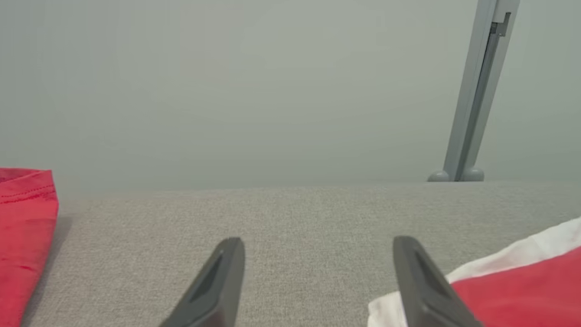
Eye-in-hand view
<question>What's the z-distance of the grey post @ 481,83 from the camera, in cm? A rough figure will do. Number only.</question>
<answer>64</answer>
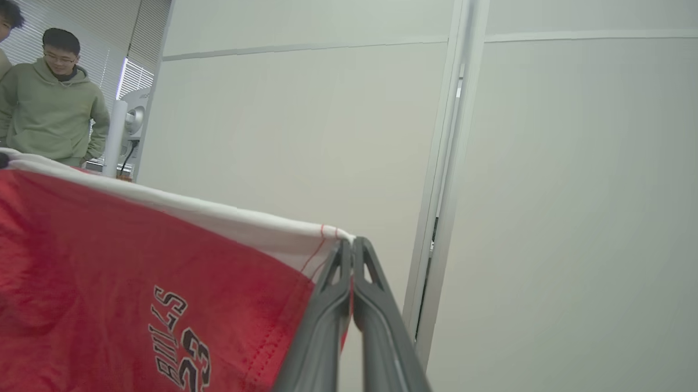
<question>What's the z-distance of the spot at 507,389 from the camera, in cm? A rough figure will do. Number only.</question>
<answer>54</answer>
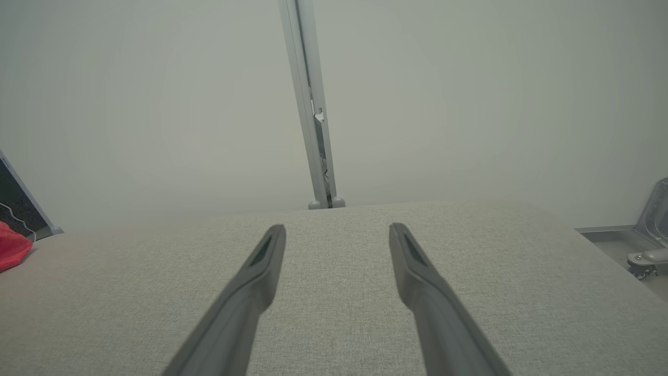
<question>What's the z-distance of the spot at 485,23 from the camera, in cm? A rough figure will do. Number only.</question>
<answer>57</answer>
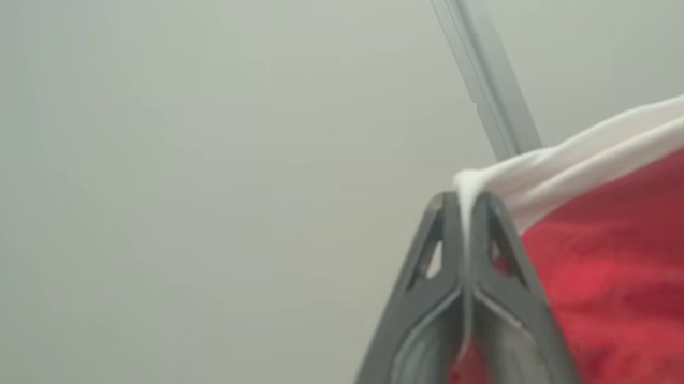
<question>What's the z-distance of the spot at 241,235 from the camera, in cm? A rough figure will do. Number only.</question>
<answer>67</answer>
